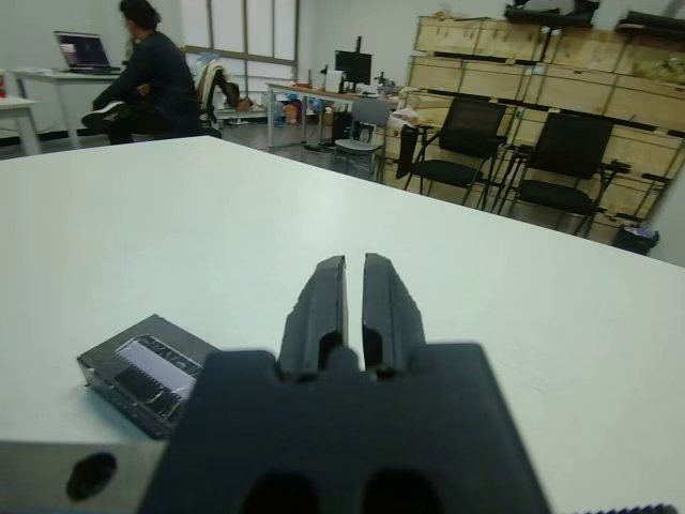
Question: how much further back is the seated person near x=150, y=71 compared to the spot at x=397, y=349
In m, please.
Answer: 1.749

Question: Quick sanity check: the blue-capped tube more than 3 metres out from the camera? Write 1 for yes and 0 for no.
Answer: Can't see any blue-capped tube

Question: Can the camera see the lidded box right now? Write 1 for yes and 0 for no.
Answer: 1

